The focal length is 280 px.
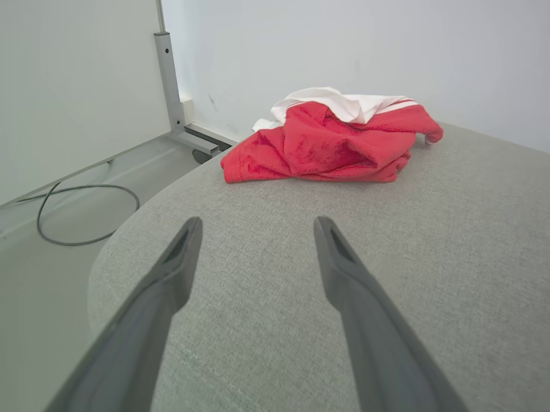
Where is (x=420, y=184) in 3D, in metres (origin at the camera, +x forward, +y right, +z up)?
(0.285, 0.145, 0.021)

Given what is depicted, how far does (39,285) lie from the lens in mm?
518

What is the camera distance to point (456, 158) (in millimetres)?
334

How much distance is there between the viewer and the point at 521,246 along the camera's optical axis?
22.6 cm

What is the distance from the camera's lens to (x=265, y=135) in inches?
12.24

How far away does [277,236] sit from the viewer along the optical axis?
23.1cm

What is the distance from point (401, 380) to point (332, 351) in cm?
12.7

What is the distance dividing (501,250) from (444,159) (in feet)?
0.452

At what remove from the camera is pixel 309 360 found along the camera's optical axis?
16.6cm

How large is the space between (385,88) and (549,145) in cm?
32.1

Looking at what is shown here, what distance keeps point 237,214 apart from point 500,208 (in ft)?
0.794

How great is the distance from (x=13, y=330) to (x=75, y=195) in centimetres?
42.6

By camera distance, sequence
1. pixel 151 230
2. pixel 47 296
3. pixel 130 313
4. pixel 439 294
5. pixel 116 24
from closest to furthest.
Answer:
pixel 130 313, pixel 439 294, pixel 151 230, pixel 47 296, pixel 116 24

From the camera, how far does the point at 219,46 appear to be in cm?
77.2

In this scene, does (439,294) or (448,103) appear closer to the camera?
(439,294)

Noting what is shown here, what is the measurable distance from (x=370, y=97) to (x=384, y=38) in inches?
13.42

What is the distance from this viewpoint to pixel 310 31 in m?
0.643

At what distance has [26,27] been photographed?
1.600 feet

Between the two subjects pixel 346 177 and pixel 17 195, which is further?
pixel 17 195

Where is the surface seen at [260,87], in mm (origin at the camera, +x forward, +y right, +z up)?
(767, -39, 326)

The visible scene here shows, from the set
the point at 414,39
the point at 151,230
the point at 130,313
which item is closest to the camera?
the point at 130,313

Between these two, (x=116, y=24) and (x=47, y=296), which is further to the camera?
(x=116, y=24)

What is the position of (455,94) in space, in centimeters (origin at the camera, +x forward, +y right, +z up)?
(56.7, 35.5, 22.1)
